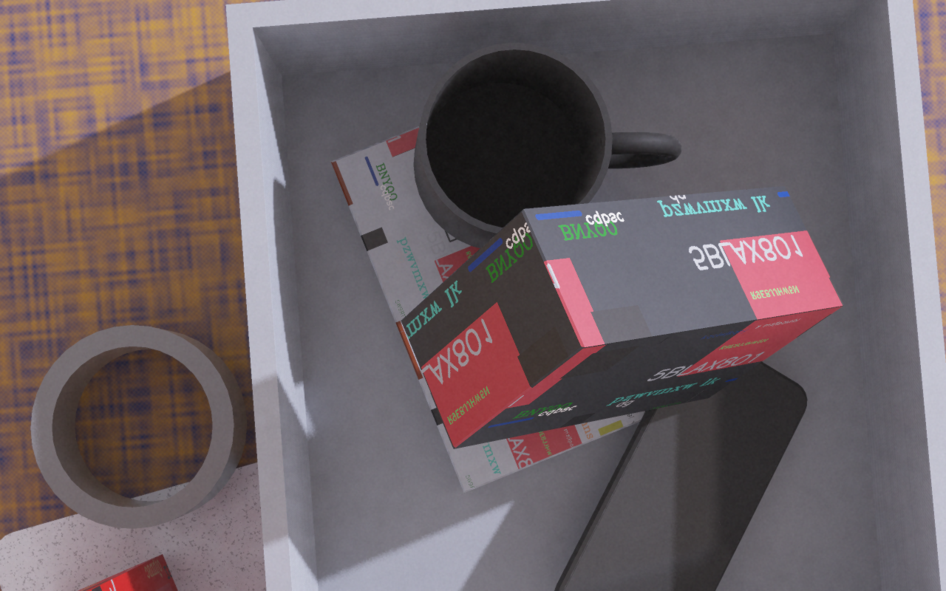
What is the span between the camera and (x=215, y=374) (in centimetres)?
83.9

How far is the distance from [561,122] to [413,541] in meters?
0.220

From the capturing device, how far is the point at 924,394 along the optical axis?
766 mm

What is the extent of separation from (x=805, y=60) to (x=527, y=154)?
157 mm

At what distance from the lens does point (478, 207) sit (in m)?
0.844

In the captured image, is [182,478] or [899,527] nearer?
[899,527]

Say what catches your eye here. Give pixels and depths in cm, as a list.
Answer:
- box (616, 310): 68.7 cm

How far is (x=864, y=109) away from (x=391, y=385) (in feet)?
0.872

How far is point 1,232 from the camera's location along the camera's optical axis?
0.893 m

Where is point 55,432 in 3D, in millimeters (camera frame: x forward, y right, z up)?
(843, -199, -65)

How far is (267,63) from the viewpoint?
0.826 metres

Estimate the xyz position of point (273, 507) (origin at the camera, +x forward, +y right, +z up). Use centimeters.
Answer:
(76.4, -8.6, -9.2)

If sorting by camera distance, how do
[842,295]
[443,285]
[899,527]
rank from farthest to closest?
[842,295], [899,527], [443,285]

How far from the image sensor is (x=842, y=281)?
2.908ft

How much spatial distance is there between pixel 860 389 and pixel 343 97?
297mm

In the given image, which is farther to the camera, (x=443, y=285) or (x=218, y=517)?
(x=218, y=517)

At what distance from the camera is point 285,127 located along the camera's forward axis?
891 mm

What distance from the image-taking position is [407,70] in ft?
2.929
